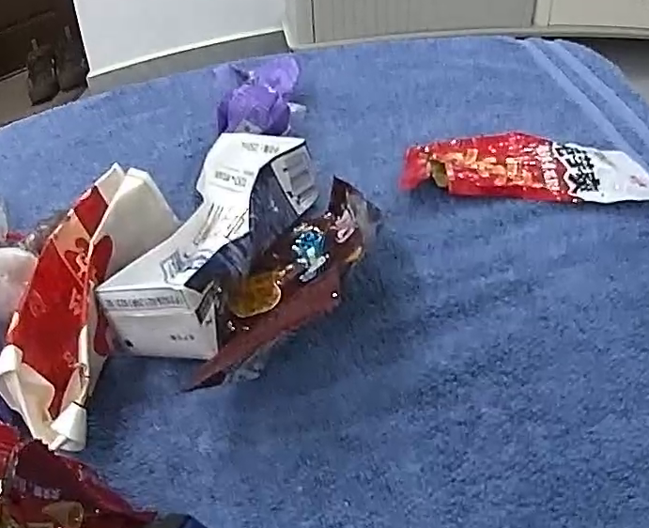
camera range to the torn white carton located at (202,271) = 22.5 cm.
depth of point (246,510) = 19.2 cm.
